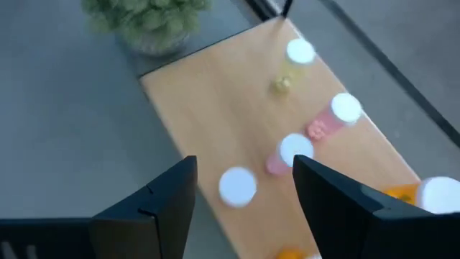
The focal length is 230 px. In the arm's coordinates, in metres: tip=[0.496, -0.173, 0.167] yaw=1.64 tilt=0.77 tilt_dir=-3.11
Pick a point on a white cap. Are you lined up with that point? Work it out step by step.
White cap: pixel (237, 183)
Going straight down, the gripper lands at: (238, 189)
Offset right in the image ≈ -0.002 m
Offset up in the image ≈ 0.004 m
Image right, in the arm's axes = (cos(yaw), sin(yaw)) = (cos(1.64), sin(1.64)) = (-0.069, 0.998)
Image up, in the arm's axes = (-sin(yaw), cos(yaw)) = (-0.998, -0.069)
Move = offset right · image right + offset up · image up = -0.002 · (-0.069, 0.998) + 0.004 · (-0.998, -0.069) = (-0.004, -0.002) m
Goal = tip + move = (0.496, -0.173) + (-0.004, -0.002) = (0.492, -0.175) m
Distance to move = √((-0.004)² + (-0.002)²) = 0.004 m
Lined up (within 0.02 m)? 0.004 < 0.02, so yes
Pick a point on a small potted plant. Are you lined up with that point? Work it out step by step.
Small potted plant: pixel (154, 24)
Going straight down, the gripper lands at: (238, 189)
Offset right in the image ≈ -0.081 m
Offset up in the image ≈ 0.158 m
Image right, in the arm's axes = (cos(yaw), sin(yaw)) = (cos(1.64), sin(1.64)) = (-0.069, 0.998)
Image up, in the arm's axes = (-sin(yaw), cos(yaw)) = (-0.998, -0.069)
Move = offset right · image right + offset up · image up = -0.081 · (-0.069, 0.998) + 0.158 · (-0.998, -0.069) = (-0.152, -0.092) m
Goal = tip + move = (0.496, -0.173) + (-0.152, -0.092) = (0.344, -0.265) m
Distance to move = √((-0.152)² + (-0.092)²) = 0.178 m
Lined up (within 0.02 m)? 0.178 ≥ 0.02, so no
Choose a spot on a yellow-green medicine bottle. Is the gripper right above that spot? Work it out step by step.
Yellow-green medicine bottle: pixel (299, 57)
Going straight down, the gripper lands at: (238, 189)
Offset right in the image ≈ 0.055 m
Offset up in the image ≈ 0.115 m
Image right, in the arm's axes = (cos(yaw), sin(yaw)) = (cos(1.64), sin(1.64)) = (-0.069, 0.998)
Image up, in the arm's axes = (-sin(yaw), cos(yaw)) = (-0.998, -0.069)
Move = offset right · image right + offset up · image up = 0.055 · (-0.069, 0.998) + 0.115 · (-0.998, -0.069) = (-0.119, 0.047) m
Goal = tip + move = (0.496, -0.173) + (-0.119, 0.047) = (0.377, -0.126) m
Distance to move = √((-0.119)² + 0.047²) = 0.128 m
Lined up (within 0.02 m)? 0.128 ≥ 0.02, so no
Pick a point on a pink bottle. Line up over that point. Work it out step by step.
Pink bottle: pixel (341, 114)
Going straight down, the gripper lands at: (238, 189)
Offset right in the image ≈ 0.083 m
Offset up in the image ≈ 0.060 m
Image right, in the arm's axes = (cos(yaw), sin(yaw)) = (cos(1.64), sin(1.64)) = (-0.069, 0.998)
Image up, in the arm's axes = (-sin(yaw), cos(yaw)) = (-0.998, -0.069)
Move = offset right · image right + offset up · image up = 0.083 · (-0.069, 0.998) + 0.060 · (-0.998, -0.069) = (-0.066, 0.079) m
Goal = tip + move = (0.496, -0.173) + (-0.066, 0.079) = (0.430, -0.094) m
Distance to move = √((-0.066)² + 0.079²) = 0.103 m
Lined up before moving (within 0.02 m)? 0.103 ≥ 0.02, so no
